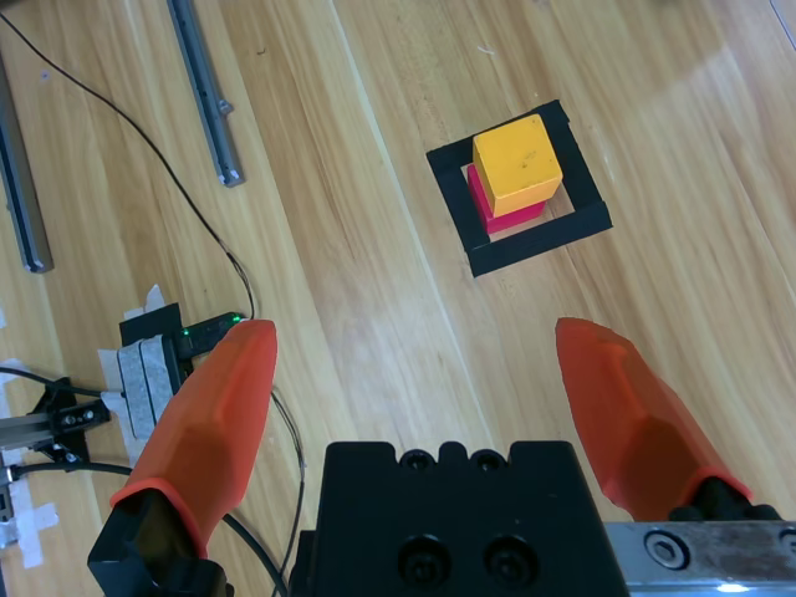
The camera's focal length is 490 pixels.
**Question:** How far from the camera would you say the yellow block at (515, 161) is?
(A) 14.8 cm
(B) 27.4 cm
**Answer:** (B)

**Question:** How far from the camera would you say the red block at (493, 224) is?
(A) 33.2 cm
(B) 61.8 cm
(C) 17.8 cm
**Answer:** (A)

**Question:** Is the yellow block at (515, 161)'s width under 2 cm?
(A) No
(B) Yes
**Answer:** (A)

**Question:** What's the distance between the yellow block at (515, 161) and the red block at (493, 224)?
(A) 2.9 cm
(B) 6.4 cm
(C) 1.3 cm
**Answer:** (B)

